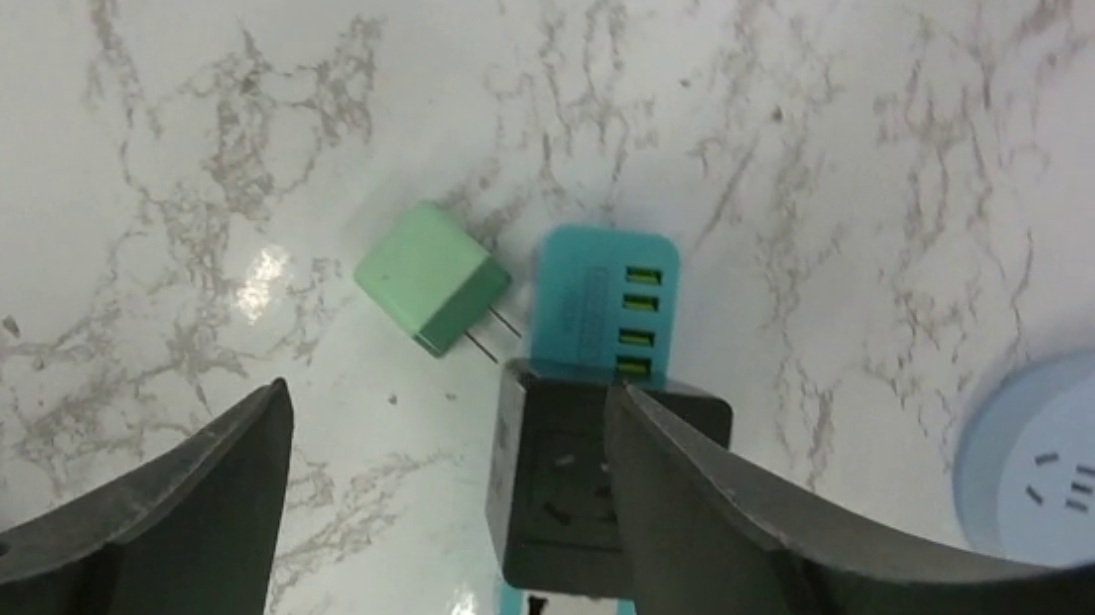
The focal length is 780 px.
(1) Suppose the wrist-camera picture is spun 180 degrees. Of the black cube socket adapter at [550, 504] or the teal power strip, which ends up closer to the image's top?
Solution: The black cube socket adapter
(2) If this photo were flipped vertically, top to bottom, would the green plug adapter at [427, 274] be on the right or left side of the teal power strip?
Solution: Left
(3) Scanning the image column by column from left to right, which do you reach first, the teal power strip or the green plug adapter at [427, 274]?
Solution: The green plug adapter
